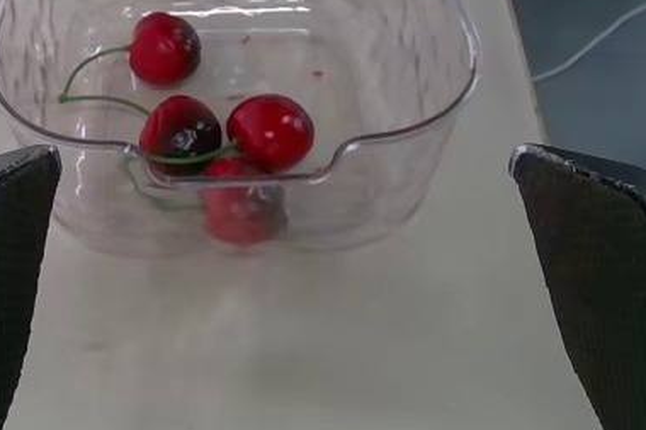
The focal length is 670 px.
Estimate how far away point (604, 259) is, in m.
0.078
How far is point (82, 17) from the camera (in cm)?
31.3
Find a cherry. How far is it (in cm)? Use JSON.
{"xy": [271, 130], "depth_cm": 24.5}
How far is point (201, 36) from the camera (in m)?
0.310
